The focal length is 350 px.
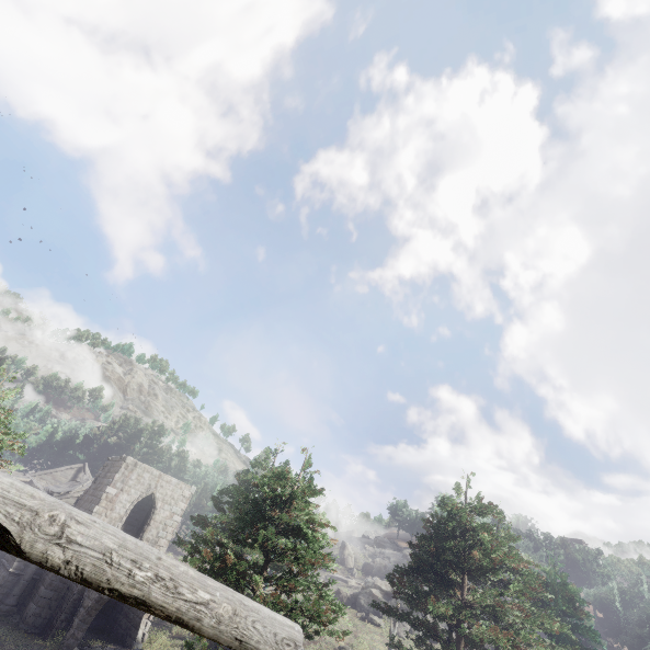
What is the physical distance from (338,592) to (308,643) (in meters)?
17.4

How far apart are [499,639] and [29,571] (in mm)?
26730

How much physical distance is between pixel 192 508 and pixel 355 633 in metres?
39.4

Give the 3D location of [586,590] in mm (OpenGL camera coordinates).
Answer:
(42182, -43033, -57745)

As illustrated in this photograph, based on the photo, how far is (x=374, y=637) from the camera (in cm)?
3344

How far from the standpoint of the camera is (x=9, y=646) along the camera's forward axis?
17.4 meters

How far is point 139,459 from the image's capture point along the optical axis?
56261mm

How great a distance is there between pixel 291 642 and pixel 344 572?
7497 cm

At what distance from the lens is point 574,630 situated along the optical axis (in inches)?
936

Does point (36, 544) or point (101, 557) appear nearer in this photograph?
point (36, 544)

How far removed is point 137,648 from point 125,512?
349 inches

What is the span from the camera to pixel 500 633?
45.4ft

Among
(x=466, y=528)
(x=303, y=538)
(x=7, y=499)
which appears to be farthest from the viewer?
(x=466, y=528)

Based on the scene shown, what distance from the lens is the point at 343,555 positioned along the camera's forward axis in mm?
69220

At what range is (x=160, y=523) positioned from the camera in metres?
25.5

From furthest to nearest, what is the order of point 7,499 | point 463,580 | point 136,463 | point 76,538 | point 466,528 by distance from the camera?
1. point 136,463
2. point 466,528
3. point 463,580
4. point 76,538
5. point 7,499

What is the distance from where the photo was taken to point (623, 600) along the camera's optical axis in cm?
5479

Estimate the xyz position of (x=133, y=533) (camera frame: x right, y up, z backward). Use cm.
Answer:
(-1585, -1726, -2882)

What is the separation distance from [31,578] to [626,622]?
75.9 meters

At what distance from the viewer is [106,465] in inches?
1066

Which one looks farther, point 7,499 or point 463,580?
point 463,580

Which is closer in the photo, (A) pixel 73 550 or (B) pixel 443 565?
(A) pixel 73 550

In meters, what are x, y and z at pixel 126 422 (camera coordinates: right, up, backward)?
(-33.79, -16.79, -59.21)
